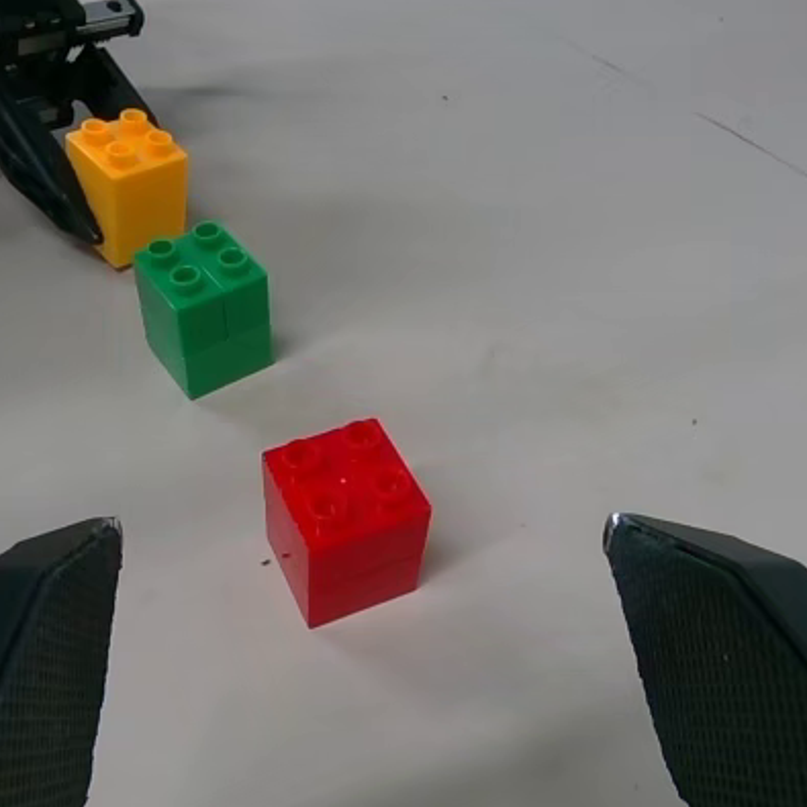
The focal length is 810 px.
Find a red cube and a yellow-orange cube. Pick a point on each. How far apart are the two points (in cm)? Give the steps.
Red cube: pixel (346, 501), depth ≈ 18.6 cm
Yellow-orange cube: pixel (131, 168), depth ≈ 26.6 cm
Offset across the image ≈ 12.4 cm
Depth offset = 26.6 - 18.6 = 8.0 cm
Distance = √(offset across the image² + depth offset²) = √(12.4² + 8.0²) = 14.8 cm
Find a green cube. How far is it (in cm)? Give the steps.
Pixel: (205, 307)
Edge pixels: (180, 238), (235, 379)
Apparent span = √((235 - 180)² + (379 - 238)²) = 151 px
Actual span ≈ 4.6 cm
Distance = focal length × actual span / apparent span = 810 × 4.6 / 151 = 24.7 cm
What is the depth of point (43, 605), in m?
0.073
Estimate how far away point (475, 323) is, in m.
0.274
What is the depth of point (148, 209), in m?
0.278
